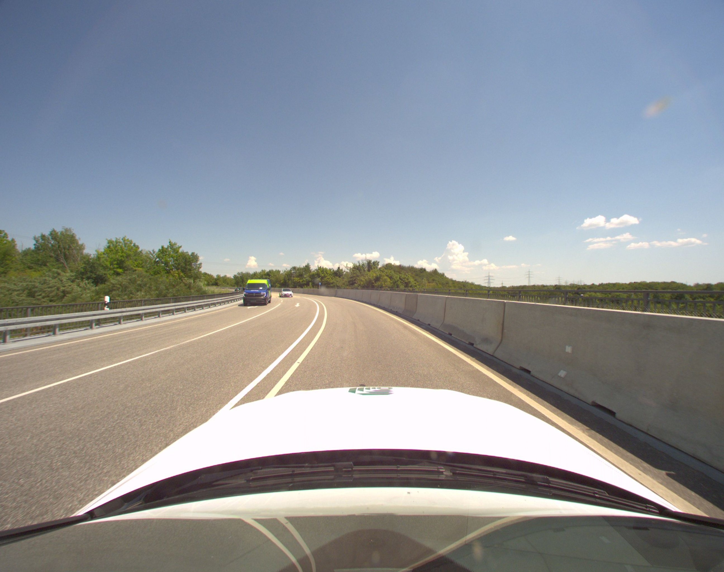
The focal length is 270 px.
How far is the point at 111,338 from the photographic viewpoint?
9.15 meters

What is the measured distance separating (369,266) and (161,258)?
42254mm

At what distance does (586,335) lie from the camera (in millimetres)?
3520

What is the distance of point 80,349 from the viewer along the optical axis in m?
7.34

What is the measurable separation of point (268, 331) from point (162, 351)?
3.37 m

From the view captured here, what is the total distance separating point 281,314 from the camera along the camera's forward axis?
52.4 ft

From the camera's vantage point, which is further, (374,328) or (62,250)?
(62,250)

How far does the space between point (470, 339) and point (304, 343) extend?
429 cm

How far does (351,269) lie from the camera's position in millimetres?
55394

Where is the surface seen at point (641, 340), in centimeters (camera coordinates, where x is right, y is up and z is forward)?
(288, -58, 285)

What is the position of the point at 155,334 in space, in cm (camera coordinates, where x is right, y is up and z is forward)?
(-758, -177, 970)

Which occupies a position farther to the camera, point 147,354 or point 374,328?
point 374,328

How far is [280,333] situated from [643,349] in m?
8.73

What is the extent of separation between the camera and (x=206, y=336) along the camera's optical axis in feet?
29.4

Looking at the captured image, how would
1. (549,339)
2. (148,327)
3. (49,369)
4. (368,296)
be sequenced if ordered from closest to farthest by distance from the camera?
(549,339) < (49,369) < (148,327) < (368,296)

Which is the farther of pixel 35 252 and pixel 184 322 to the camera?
pixel 35 252

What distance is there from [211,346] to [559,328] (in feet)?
26.0

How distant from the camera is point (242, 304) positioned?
27.1 m

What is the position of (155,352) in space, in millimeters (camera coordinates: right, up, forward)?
(-5333, -1692, 6824)

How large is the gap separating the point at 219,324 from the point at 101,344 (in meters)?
4.21

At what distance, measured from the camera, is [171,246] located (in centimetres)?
5608

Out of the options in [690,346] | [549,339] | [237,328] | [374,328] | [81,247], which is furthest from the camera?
[81,247]

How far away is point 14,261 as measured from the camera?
5738 centimetres
